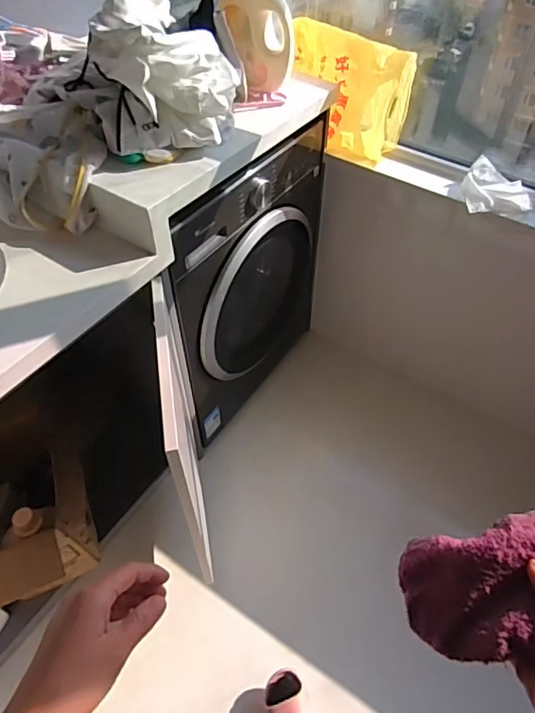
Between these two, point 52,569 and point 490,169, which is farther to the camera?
point 490,169

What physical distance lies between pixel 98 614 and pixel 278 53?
42.10 inches

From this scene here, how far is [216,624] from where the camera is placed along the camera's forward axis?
125.1 cm

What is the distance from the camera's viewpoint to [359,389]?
2160mm

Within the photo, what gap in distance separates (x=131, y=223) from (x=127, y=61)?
266mm

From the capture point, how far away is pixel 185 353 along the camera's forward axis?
1.163 m

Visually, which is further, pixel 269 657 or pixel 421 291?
pixel 421 291

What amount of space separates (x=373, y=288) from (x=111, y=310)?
5.421 ft

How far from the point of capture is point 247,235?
1131mm

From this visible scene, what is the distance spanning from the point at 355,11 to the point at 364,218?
98.7 centimetres

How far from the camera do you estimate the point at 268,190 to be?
1.108 m

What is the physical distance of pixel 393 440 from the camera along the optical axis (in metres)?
2.248

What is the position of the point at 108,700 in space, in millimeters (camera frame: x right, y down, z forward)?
(-339, 735, 1142)

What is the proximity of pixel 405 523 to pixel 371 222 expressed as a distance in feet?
4.398

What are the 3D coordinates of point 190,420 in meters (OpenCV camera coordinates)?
(-0.206, 0.167, 1.353)

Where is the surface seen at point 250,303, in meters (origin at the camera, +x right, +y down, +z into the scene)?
(-0.041, -0.147, 1.295)

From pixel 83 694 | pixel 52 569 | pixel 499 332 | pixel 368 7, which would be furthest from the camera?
pixel 499 332

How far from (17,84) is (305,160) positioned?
2.178 feet

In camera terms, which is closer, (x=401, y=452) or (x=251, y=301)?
(x=251, y=301)

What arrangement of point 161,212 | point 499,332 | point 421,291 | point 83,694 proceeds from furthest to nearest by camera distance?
point 421,291
point 499,332
point 161,212
point 83,694

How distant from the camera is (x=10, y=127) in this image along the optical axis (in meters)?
0.931

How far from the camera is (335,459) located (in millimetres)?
2208

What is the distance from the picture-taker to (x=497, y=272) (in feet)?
5.760
